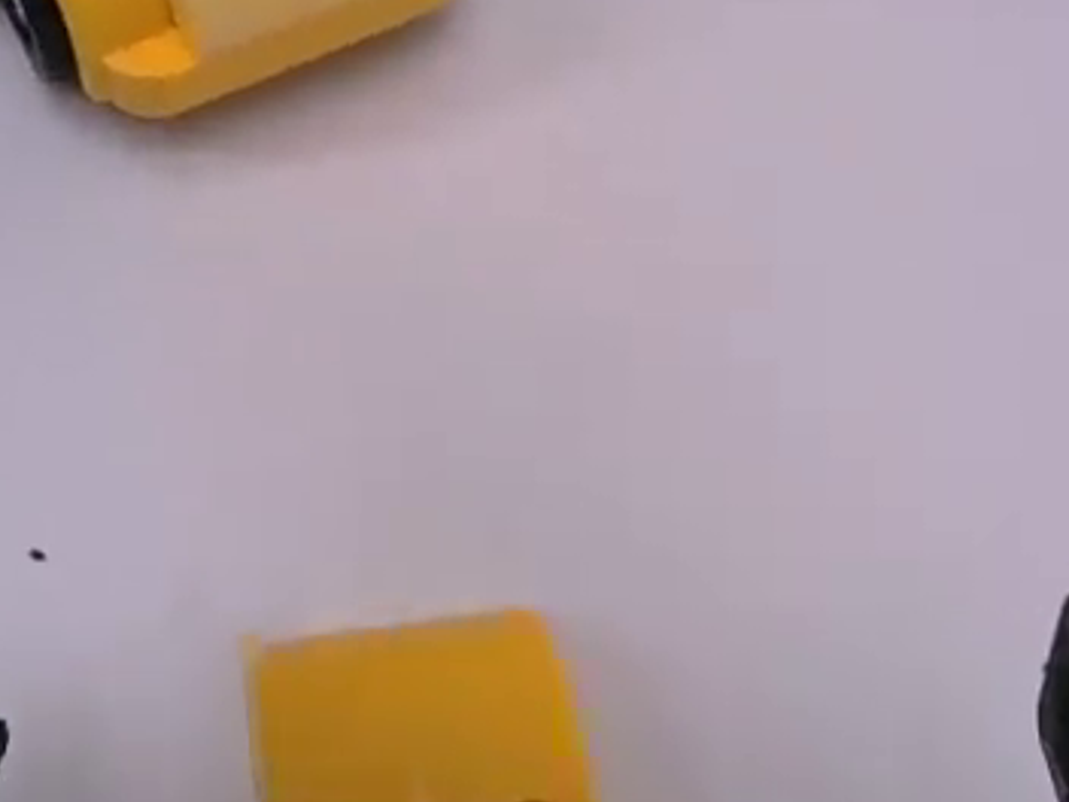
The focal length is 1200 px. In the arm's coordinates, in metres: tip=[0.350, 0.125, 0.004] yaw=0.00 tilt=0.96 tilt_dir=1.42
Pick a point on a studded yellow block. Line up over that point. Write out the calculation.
Studded yellow block: at (420, 751)
Where the gripper would land: (468, 706)
Error right in the image ≈ -0.005 m
Error up in the image ≈ -0.004 m
Image right, in the arm's axes = (cos(yaw), sin(yaw)) = (cos(0.00), sin(0.00)) = (1.000, 0.000)
Image up, in the arm's axes = (-sin(yaw), cos(yaw)) = (0.000, 1.000)
Move = error right * image right + error up * image up = -0.005 * (1.000, 0.000) + (-0.004) * (0.000, 1.000) = (-0.005, -0.004) m
New position = tip + move = (0.350, 0.125) + (-0.005, -0.004) = (0.345, 0.121) m
Distance to move = sqrt((-0.005)^2 + (-0.004)^2) = 0.006 m
Lined up to begin with (within 0.02 m)? 0.006 < 0.02, so yes
